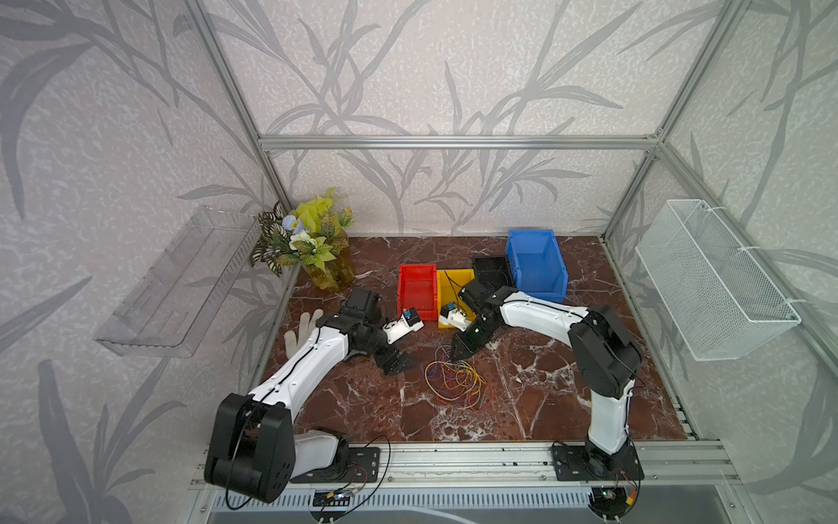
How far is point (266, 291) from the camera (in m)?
1.046
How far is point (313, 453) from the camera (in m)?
0.564
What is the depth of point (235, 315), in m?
0.893
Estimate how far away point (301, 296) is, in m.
1.066
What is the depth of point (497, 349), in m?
0.943
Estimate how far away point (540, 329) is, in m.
0.613
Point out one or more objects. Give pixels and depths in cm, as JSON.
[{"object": "artificial plant in vase", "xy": [310, 235], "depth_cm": 91.5}]
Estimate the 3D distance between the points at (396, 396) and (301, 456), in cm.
35.1
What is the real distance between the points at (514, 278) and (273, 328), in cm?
78.9
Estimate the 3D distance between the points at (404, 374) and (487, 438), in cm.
26.9
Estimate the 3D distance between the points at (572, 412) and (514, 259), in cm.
45.3
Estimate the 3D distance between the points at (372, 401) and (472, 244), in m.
0.641
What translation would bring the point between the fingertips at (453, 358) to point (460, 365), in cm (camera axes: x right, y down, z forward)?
1.8, 1.4, -2.0
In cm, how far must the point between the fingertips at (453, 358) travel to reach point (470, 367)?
5.2
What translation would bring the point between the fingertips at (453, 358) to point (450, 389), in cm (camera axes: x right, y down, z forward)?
-0.8, 7.9, -1.8
